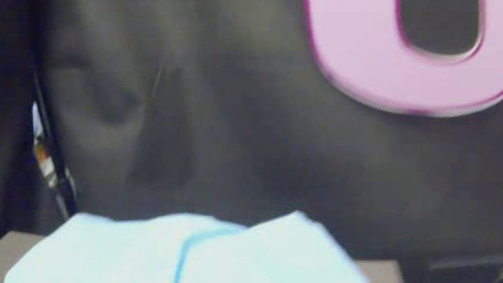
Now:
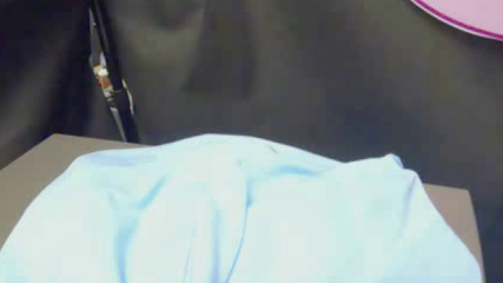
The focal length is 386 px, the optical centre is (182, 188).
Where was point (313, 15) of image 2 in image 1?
[247, 104]
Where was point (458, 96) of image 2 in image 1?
[383, 165]
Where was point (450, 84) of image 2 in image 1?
[375, 156]
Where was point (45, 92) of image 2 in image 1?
out of view
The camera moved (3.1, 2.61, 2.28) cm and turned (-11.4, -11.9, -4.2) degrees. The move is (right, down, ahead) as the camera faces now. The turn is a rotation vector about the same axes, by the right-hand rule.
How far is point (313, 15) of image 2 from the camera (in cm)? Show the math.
Match in image 1: (247, 104)
Lens distortion: too large to triangulate
Depth by eye ≈ 35.2 cm
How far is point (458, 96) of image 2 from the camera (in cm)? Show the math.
Match in image 1: (383, 165)
Lens distortion: too large to triangulate
Depth by eye ≈ 32.5 cm
